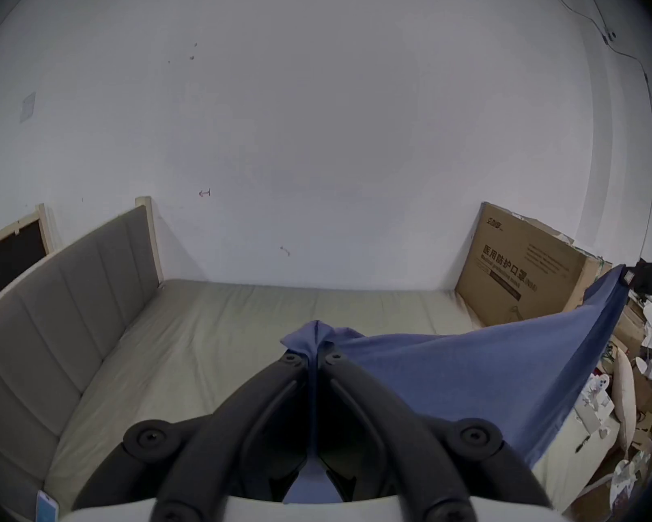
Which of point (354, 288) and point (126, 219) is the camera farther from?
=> point (354, 288)
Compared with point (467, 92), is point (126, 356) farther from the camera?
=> No.
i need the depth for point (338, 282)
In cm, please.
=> 104.4
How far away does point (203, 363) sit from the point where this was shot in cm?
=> 56.9
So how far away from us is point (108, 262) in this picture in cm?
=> 51.1
